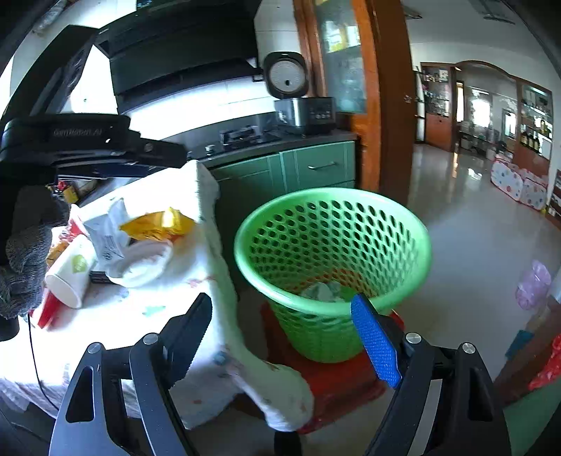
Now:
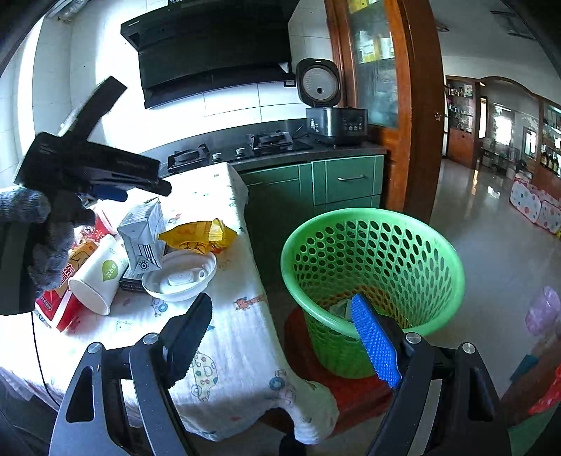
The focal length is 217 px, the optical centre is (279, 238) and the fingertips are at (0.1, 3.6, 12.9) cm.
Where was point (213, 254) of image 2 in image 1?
[170, 240]
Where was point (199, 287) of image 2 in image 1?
[156, 272]
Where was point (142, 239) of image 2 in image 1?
[104, 230]
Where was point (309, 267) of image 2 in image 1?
[271, 250]
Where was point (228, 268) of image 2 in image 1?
[184, 253]
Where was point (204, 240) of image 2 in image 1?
[159, 227]
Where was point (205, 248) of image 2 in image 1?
[161, 235]
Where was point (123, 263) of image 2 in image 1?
[93, 258]
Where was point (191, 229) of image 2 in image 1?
[149, 219]
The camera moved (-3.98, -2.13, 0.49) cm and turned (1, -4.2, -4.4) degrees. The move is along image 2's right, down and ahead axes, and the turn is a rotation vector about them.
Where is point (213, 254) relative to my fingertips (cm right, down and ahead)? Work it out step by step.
Match in image 1: (170, 240)
Lens distortion: too large to triangulate
Depth ≈ 25.0 cm
Right of the camera ≈ -7.9 cm
Down from the camera ≈ 1.8 cm
Offset = (right, down, depth) - fingertips = (-7.9, 1.8, 25.0) - (0.1, 3.6, 12.9) = (-8.0, -1.8, 12.1) cm
Would closing now pinch that exact spot? no
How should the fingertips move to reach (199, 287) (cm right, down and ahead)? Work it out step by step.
Match in image 1: (156, 272)
Lens distortion: too large to triangulate
Depth ≈ 21.6 cm
Right of the camera ≈ -8.5 cm
Down from the camera ≈ 5.2 cm
Offset = (right, down, depth) - fingertips = (-8.5, 5.2, 21.6) - (0.1, 3.6, 12.9) = (-8.6, 1.6, 8.7) cm
Would closing now pinch that exact spot? no
